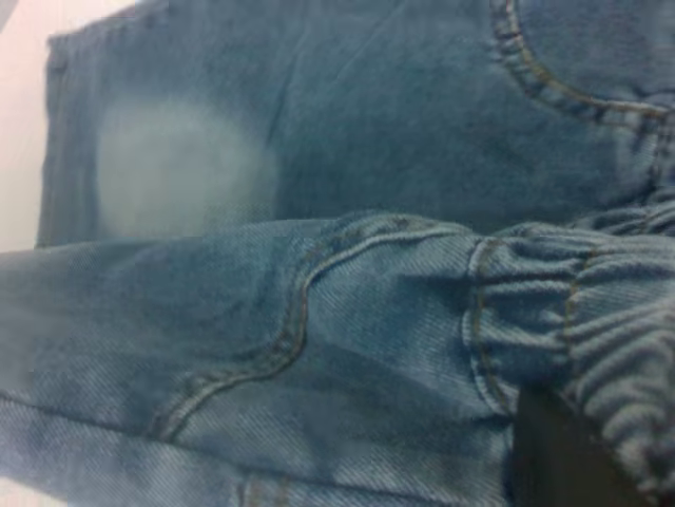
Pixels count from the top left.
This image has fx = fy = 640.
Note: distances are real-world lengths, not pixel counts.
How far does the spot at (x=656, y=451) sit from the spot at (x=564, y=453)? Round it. About 2 centimetres
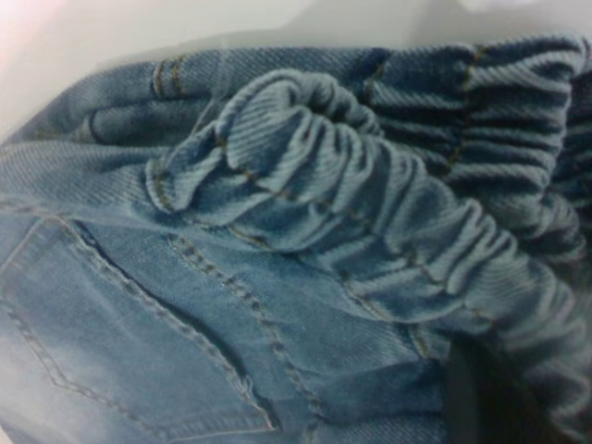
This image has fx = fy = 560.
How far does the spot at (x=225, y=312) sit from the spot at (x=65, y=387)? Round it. About 16 centimetres
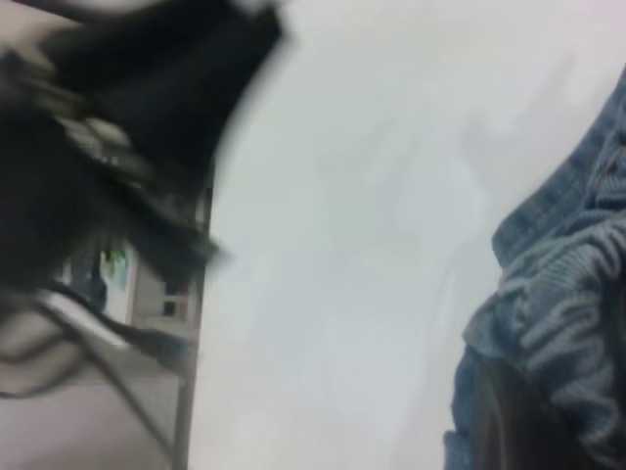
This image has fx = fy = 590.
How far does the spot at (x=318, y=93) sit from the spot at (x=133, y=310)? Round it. About 116 centimetres
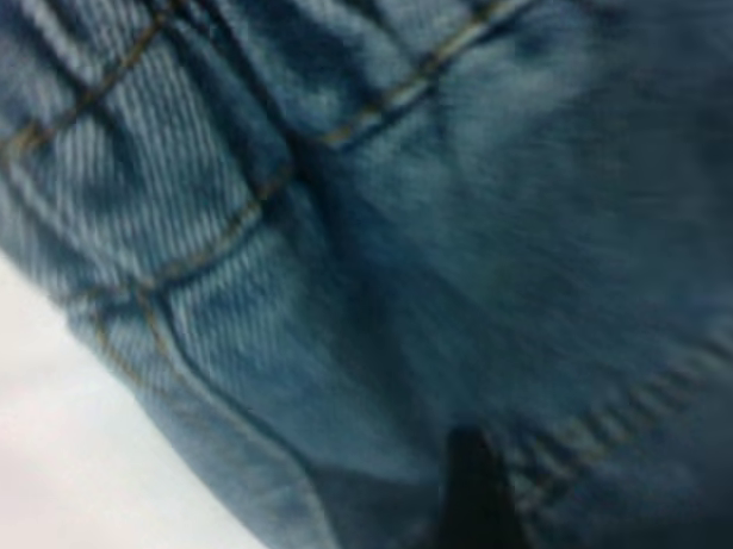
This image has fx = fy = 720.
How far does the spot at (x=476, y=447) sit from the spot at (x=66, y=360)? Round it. About 11 centimetres
